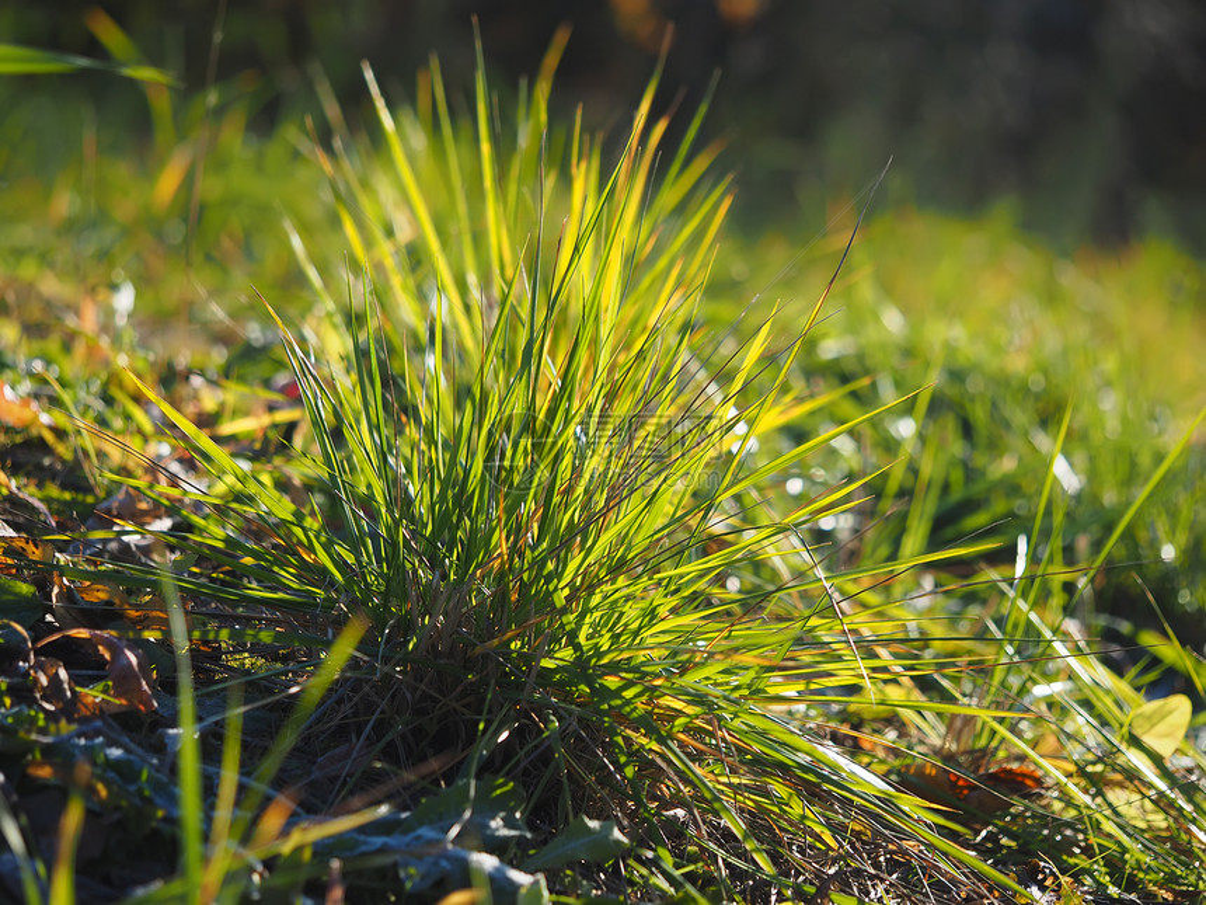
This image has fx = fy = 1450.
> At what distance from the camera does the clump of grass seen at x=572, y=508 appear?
Roughly 619 millimetres
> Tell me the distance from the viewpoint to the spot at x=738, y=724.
Roughly 593 millimetres
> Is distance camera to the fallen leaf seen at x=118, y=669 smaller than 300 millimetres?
No
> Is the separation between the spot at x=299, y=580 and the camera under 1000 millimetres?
Yes
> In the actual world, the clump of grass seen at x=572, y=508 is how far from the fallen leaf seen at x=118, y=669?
Roughly 194 millimetres
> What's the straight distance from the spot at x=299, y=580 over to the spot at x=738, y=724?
Roughly 199 millimetres
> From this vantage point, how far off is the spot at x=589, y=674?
Roughly 589 millimetres
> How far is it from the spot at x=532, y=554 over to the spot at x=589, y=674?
Roughly 57 millimetres
